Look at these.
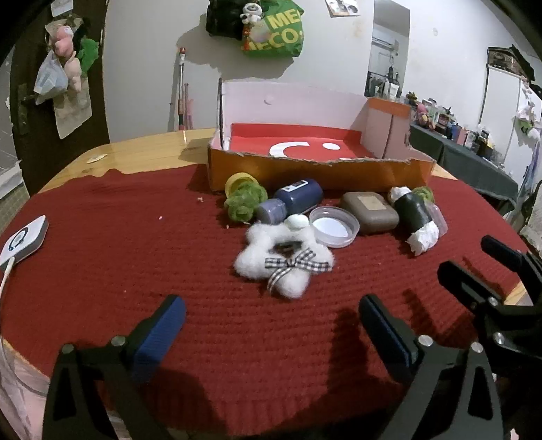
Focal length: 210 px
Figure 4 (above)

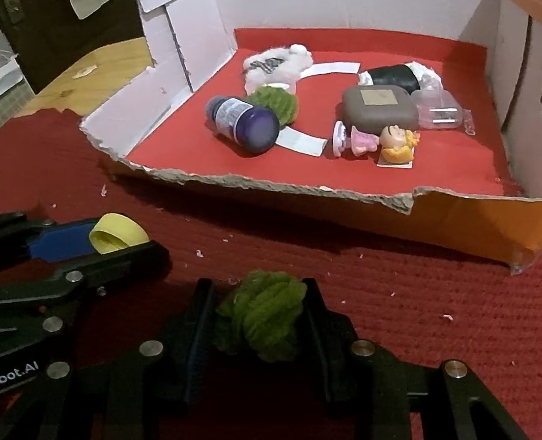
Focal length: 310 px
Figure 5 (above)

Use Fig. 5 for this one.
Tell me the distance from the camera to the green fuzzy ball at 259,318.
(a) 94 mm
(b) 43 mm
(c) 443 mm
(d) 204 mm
a
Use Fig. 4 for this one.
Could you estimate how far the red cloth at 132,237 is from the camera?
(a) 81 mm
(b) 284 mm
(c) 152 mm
c
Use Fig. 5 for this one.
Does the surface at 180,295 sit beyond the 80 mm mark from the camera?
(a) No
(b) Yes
b
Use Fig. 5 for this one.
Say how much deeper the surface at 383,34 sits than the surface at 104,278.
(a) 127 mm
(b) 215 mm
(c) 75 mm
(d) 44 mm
a
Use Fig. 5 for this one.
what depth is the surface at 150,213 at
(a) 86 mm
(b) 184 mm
b
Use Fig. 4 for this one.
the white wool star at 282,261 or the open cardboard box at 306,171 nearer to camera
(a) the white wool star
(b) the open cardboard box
a
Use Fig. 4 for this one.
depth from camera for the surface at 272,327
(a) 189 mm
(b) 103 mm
b
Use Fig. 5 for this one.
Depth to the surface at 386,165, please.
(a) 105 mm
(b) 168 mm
b
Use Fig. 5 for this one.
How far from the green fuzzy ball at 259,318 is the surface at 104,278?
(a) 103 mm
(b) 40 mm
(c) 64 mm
c
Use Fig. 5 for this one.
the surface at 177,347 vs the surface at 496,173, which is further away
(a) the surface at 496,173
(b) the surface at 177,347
a
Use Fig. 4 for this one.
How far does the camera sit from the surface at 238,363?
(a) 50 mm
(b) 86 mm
b
